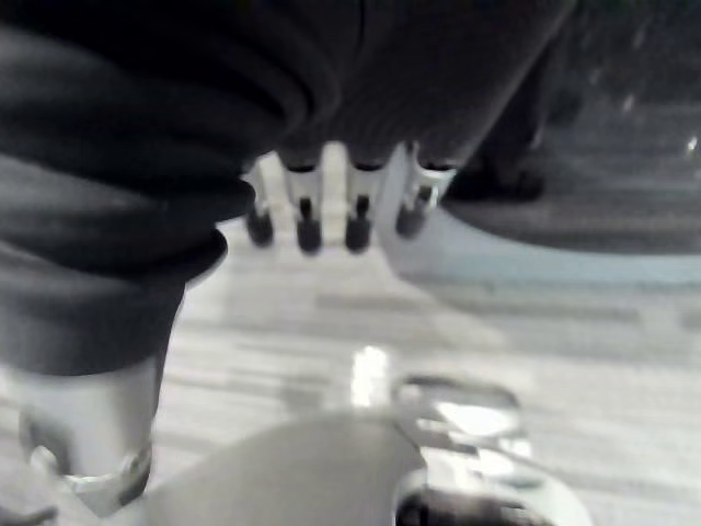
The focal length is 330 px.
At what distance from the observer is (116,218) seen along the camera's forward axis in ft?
0.133

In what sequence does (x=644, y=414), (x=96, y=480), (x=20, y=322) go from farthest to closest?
(x=644, y=414), (x=96, y=480), (x=20, y=322)

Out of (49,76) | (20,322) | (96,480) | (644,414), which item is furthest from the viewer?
(644,414)

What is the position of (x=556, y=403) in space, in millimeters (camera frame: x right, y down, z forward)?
(120, 72, 185)

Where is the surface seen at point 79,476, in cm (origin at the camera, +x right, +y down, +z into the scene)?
(-5.9, 4.5, 7.3)

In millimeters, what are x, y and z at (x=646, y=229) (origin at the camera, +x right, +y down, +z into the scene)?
(177, -27, 191)

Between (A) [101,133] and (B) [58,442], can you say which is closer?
(A) [101,133]

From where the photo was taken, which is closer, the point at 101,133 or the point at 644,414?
the point at 101,133

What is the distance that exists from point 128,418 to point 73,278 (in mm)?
35

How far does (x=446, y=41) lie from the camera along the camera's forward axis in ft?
0.160

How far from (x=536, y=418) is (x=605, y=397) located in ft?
0.129

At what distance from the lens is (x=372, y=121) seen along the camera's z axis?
61 millimetres

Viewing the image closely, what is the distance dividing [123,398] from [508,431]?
0.633 feet

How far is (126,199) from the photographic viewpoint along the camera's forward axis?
40 millimetres

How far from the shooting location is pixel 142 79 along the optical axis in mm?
34

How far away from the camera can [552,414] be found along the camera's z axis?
0.602 ft

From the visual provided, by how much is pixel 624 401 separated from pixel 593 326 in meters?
0.043

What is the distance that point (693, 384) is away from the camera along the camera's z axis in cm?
17.5

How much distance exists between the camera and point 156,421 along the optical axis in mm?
236

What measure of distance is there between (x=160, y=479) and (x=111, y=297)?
23.3cm

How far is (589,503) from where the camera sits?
0.165 metres

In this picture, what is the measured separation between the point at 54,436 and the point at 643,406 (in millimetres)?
250
